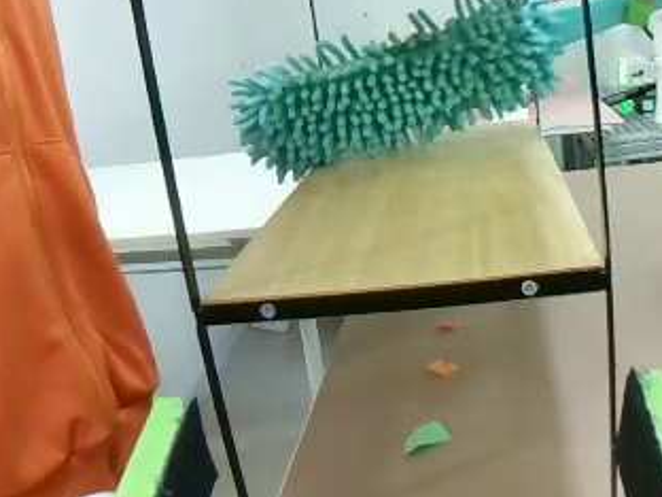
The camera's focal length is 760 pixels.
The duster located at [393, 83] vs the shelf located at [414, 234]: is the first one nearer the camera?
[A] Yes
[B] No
B
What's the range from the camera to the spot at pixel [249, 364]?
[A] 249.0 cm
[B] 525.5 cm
A
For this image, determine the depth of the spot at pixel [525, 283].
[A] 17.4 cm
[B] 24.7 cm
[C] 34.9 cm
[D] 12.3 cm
C
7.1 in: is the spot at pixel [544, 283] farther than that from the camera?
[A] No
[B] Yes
B
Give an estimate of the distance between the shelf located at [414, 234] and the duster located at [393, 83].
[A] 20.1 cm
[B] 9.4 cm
A
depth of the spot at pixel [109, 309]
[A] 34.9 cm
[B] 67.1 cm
B
